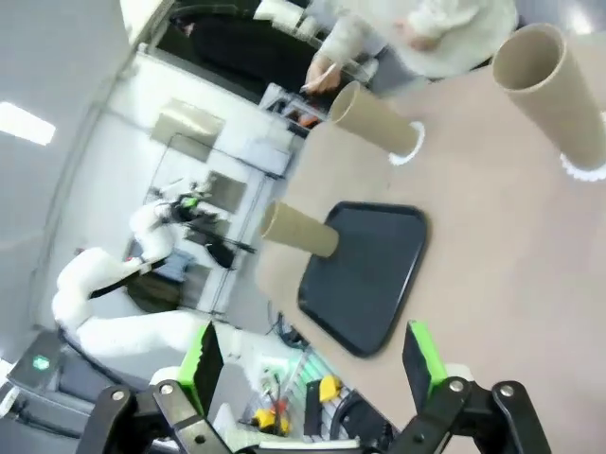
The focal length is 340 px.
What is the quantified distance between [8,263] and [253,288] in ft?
9.10

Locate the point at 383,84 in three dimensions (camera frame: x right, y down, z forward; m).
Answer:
(0.690, -1.365, 2.777)

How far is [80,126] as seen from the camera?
3277mm

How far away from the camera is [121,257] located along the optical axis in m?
3.90

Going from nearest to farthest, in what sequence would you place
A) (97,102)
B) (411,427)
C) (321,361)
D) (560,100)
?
(411,427) → (560,100) → (321,361) → (97,102)

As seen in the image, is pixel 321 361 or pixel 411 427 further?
pixel 321 361

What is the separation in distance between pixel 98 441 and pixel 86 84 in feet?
13.57

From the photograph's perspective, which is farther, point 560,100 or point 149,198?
point 149,198

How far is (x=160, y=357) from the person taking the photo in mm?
4029

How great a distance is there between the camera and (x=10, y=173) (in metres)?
2.23

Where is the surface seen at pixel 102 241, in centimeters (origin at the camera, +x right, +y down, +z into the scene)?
(-252.5, 2.8, 380.3)

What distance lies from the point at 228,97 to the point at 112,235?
232.4cm

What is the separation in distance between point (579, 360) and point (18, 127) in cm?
342.2

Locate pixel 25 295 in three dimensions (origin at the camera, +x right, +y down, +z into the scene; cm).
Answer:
(-334.3, 67.2, 310.6)

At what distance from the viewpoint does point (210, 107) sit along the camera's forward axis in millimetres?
4122

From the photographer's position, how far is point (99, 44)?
2.82m

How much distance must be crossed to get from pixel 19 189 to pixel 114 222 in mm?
1438

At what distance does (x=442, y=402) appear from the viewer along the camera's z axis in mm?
86

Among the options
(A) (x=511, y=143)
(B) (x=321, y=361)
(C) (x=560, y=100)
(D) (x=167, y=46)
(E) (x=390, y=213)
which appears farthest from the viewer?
(D) (x=167, y=46)

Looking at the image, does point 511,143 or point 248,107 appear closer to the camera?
point 511,143

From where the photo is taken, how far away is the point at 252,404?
1138 mm

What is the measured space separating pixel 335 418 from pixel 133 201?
397.1 cm

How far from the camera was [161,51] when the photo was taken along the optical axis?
3834mm
